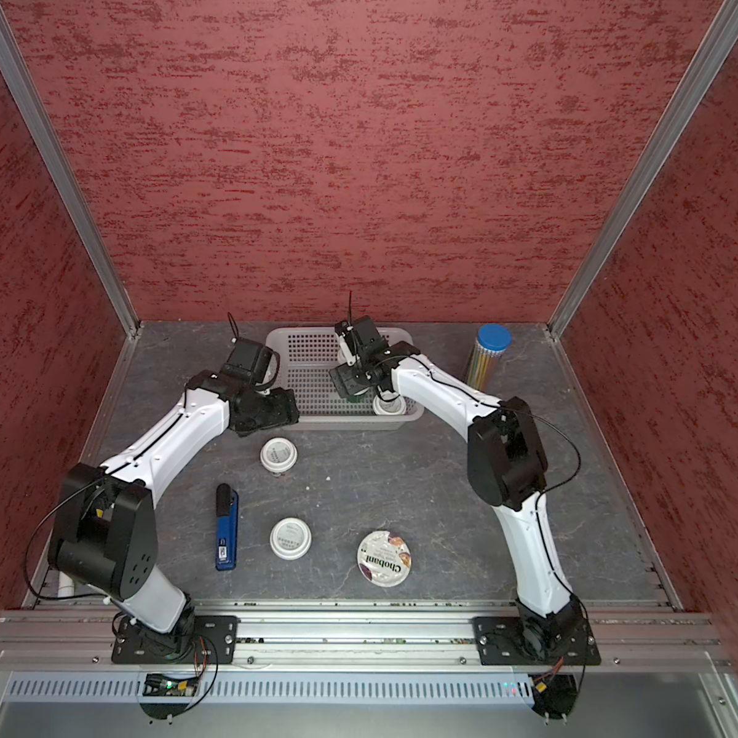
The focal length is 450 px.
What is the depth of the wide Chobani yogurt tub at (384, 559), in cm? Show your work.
Actual size ≈ 9.8 cm
Opposite edges: (357, 559), (411, 559)
Size in the image = 411 - 357 = 54 px
Distance from the camera = focal length · actual size / size in the image = 450 · 9.8 / 54 = 81.7 cm
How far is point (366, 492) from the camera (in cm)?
93.0
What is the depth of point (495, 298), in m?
1.204
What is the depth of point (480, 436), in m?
0.565
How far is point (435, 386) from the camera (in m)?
0.663
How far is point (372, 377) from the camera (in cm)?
75.4
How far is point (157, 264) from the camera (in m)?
1.125
